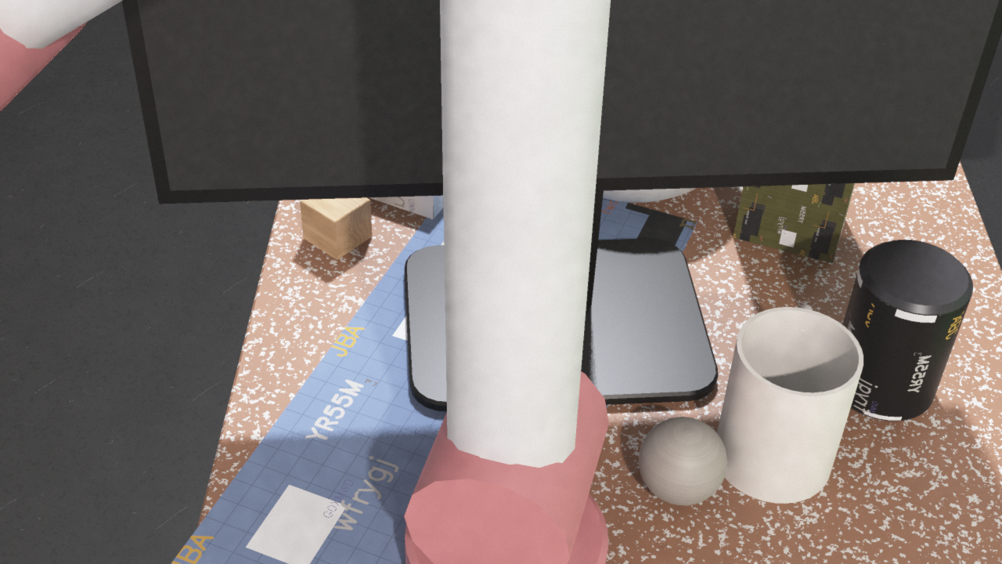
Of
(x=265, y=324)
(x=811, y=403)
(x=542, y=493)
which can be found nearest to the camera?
(x=542, y=493)

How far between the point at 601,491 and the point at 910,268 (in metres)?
0.25

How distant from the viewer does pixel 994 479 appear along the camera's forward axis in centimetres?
88.5

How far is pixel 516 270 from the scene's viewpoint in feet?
2.00

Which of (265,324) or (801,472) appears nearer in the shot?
(801,472)

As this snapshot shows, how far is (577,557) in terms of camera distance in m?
0.78

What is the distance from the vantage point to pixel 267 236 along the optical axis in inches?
95.18

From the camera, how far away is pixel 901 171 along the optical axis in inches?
35.75

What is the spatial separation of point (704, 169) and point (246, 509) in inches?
14.81

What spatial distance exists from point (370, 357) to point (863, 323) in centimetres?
34.5

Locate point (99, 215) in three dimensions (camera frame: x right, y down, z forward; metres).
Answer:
(-0.746, -0.124, 2.449)

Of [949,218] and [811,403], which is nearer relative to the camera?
[811,403]

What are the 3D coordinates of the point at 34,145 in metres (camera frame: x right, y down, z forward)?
(-0.921, -0.270, 2.603)

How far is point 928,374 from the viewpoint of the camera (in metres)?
0.89

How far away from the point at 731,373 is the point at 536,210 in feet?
0.98

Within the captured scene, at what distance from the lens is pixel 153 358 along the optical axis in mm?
2179

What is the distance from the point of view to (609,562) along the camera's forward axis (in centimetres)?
82.5
